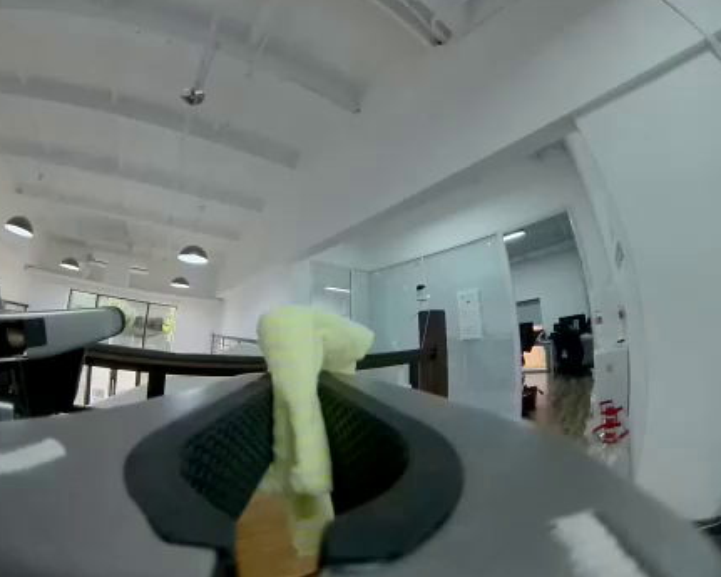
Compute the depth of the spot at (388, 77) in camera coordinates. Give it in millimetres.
Close to 2258 mm.
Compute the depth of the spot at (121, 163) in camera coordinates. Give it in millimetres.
Close to 2858 mm.
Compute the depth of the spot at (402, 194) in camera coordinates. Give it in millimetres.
Close to 2131 mm.
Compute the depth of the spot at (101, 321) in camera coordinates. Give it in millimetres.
Close to 134 mm.
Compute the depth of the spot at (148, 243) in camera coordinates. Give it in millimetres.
Close to 5080 mm.
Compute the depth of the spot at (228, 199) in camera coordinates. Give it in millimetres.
Close to 4226 mm.
